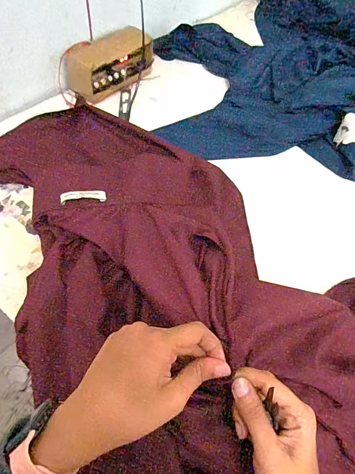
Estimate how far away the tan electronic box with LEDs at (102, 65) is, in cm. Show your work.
Edge pixels: (62, 82), (153, 52)
Actual size ≈ 19.6 cm
Size in pixels = √((153 - 62)² + (82 - 52)²) = 96 px
Focal length ≈ 330 px
Distance = focal length × actual size / size in pixels = 330 × 19.6 / 96 = 67.4 cm
